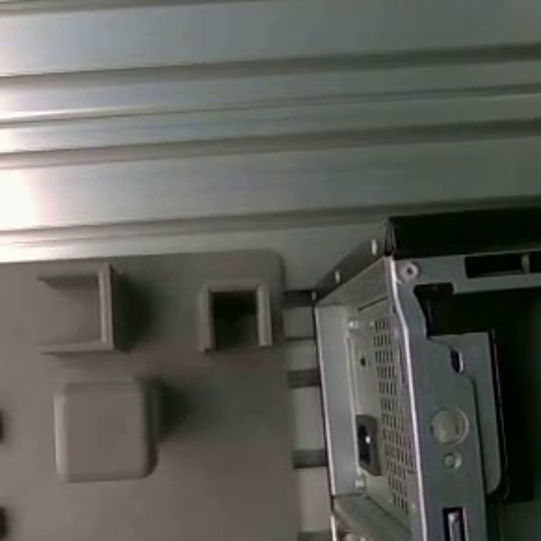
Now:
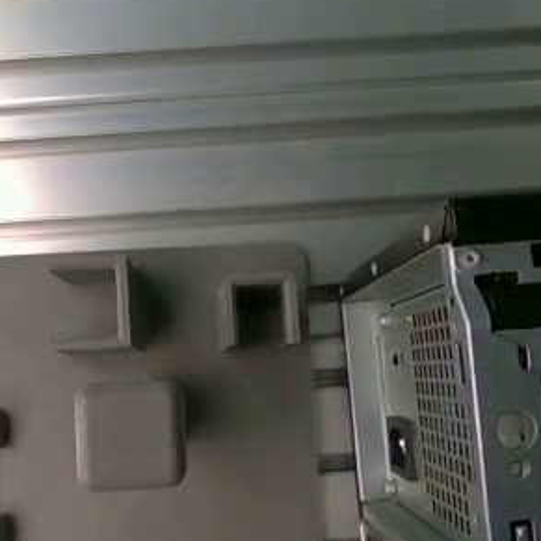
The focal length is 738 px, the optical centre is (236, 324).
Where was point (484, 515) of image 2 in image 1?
[420, 503]
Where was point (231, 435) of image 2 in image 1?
[210, 433]
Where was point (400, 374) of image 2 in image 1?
[367, 375]
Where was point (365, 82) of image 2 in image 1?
[338, 98]
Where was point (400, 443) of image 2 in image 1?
[366, 440]
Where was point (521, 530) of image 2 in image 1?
[453, 516]
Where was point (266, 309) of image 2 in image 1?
[244, 313]
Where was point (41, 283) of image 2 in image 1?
[30, 289]
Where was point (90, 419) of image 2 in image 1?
[68, 416]
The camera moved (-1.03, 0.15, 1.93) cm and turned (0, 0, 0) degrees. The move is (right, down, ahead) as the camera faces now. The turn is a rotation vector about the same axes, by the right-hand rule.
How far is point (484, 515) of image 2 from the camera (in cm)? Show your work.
Match in image 1: (420, 503)
Lens distortion: small
With the camera's turn undone = (420, 503) rotated by (0, 0, 0) degrees = (420, 503)
Disparity in x = 420 - 484 = -64 px
Pixels from centre = 420 - 236 = 184 px
Depth = (focal length * move right - pixels from centre * move ahead) / disparity = (738 * (-1.03) - 184 * 1.93) / (-64) = (-760.14 - 355.12) / (-64) = -1115.26 / (-64) = 17.4 cm
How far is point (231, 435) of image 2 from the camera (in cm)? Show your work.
Match in image 1: (210, 433)
Lens distortion: small
With the camera's turn undone = (210, 433) rotated by (0, 0, 0) degrees = (210, 433)
Disparity in x = 210 - 231 = -21 px
Pixels from centre = 210 - 236 = -26 px
Depth = (focal length * move right - pixels from centre * move ahead) / disparity = (738 * (-1.03) - (-26) * 1.93) / (-21) = (-760.14 - (-50.18)) / (-21) = -709.96 / (-21) = 33.8 cm
